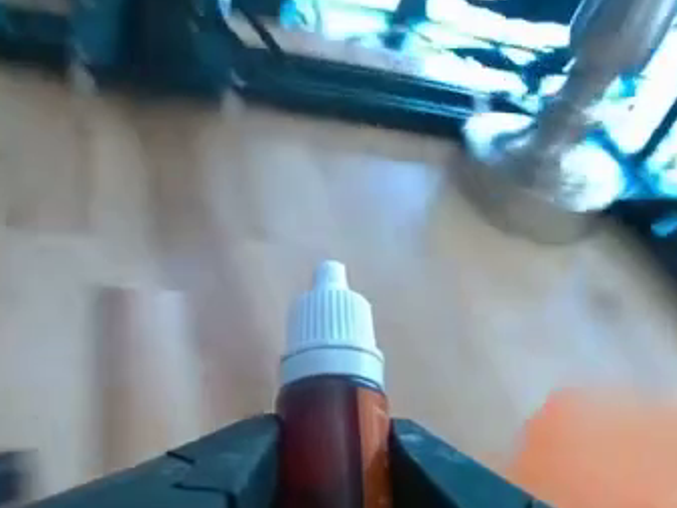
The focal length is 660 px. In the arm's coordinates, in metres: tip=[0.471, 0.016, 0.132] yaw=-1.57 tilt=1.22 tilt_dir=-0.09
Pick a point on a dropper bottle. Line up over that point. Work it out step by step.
Dropper bottle: at (333, 404)
Going straight down, the gripper lands at: (339, 446)
Offset right in the picture: about -0.004 m
Offset up in the picture: about -0.002 m
Picture right, in the arm's axes = (cos(yaw), sin(yaw)) = (cos(-1.57), sin(-1.57)) = (0.001, -1.000)
Picture up, in the arm's axes = (-sin(yaw), cos(yaw)) = (1.000, 0.001)
Move = offset right * picture right + offset up * picture up = -0.004 * (0.001, -1.000) + (-0.002) * (1.000, 0.001) = (-0.002, 0.004) m
Target = tip + move = (0.471, 0.016) + (-0.002, 0.004) = (0.469, 0.020) m
Distance to move = sqrt((-0.002)^2 + 0.004^2) = 0.004 m
Already lined up (within 0.02 m)? 0.004 < 0.02, so yes
